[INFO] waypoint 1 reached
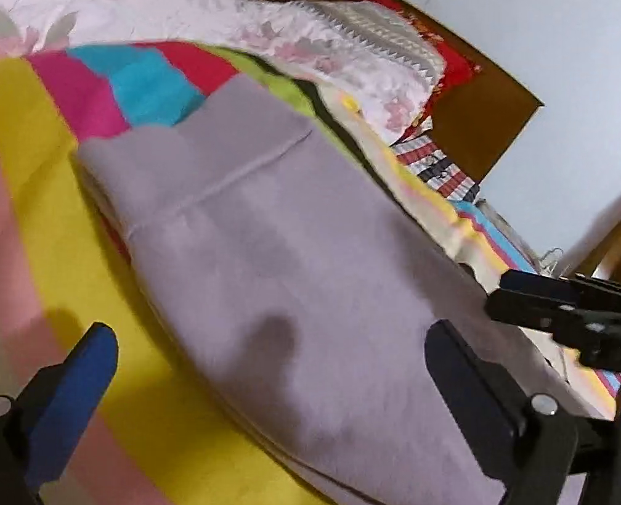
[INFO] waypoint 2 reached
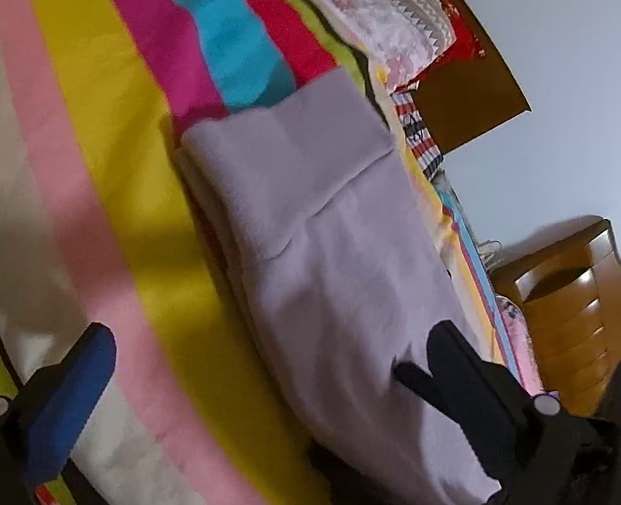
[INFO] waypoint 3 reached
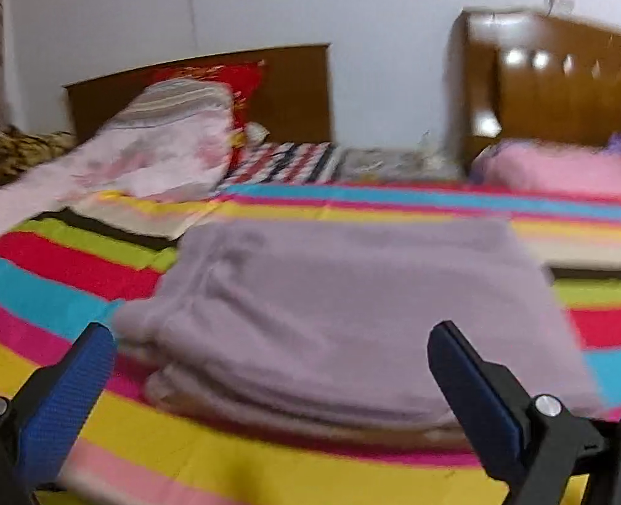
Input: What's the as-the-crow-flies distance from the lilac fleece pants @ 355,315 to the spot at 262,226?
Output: Approximately 0.144 m.
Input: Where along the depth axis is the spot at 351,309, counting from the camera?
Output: Approximately 0.262 m.
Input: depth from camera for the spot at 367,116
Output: Approximately 1.622 m.
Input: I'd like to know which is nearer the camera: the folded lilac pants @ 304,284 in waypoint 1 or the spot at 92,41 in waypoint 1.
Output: The folded lilac pants @ 304,284 in waypoint 1.
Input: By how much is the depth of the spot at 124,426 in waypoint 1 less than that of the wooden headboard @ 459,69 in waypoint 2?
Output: 1.248 m.
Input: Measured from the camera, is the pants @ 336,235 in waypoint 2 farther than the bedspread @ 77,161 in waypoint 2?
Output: Yes.
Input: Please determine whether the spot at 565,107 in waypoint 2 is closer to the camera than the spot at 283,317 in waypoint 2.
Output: No.
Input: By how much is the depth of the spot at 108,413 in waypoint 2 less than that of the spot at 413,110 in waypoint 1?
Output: 0.931 m.
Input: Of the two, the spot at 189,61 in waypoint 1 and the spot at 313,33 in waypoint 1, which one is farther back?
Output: The spot at 313,33 in waypoint 1.
